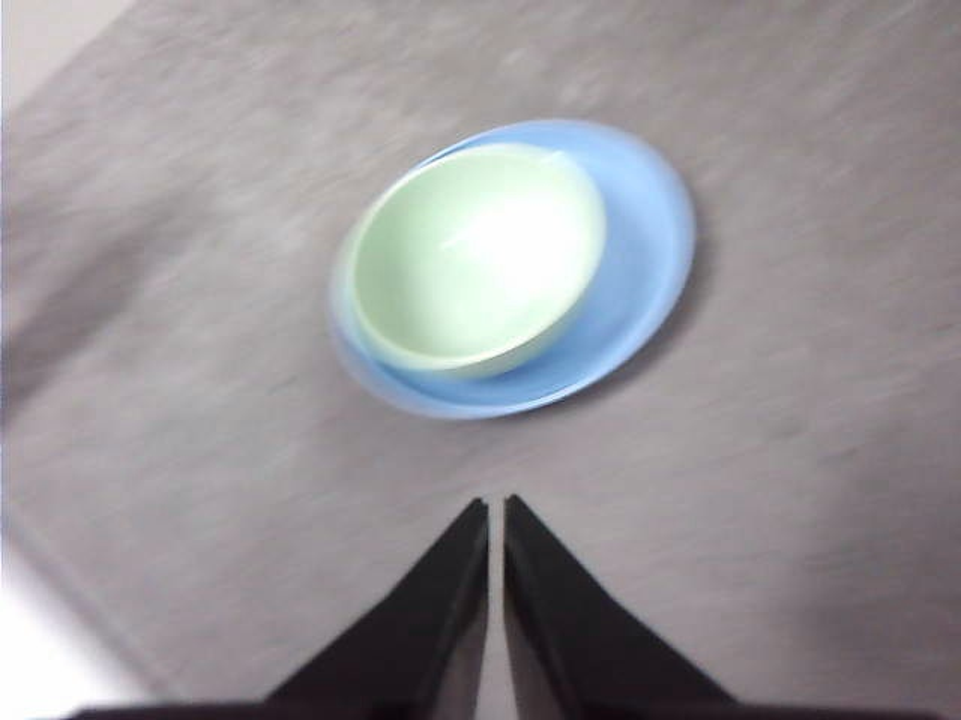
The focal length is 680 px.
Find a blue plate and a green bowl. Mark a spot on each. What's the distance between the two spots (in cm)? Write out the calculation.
Blue plate: at (635, 288), depth ≈ 37.1 cm
Green bowl: at (475, 255), depth ≈ 40.2 cm
Difference across the image ≈ 9.2 cm
Depth difference = 40.2 − 37.1 = 3.1 cm
Distance = √(difference across the image² + depth difference²) = √(9.2² + 3.1²) = 9.7 cm
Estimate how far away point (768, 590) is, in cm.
28.6
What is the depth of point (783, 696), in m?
0.267
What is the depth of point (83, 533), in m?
0.389
